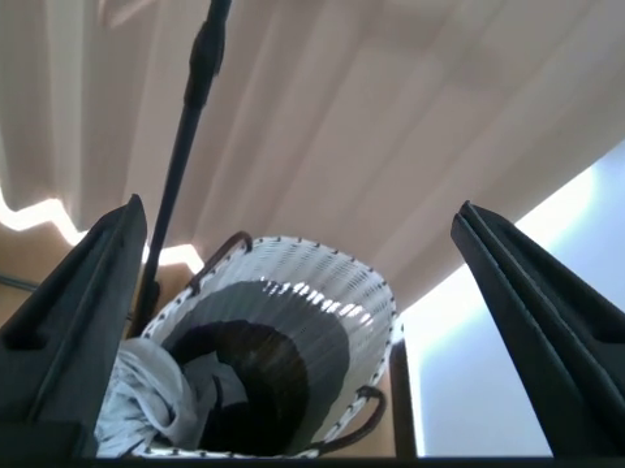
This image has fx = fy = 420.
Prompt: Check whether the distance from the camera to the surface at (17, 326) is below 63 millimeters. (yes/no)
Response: No

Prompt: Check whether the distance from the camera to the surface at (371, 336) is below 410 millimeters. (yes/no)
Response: No

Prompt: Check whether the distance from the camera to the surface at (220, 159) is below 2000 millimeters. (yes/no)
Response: Yes

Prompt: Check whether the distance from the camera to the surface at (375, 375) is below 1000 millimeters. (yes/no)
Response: Yes

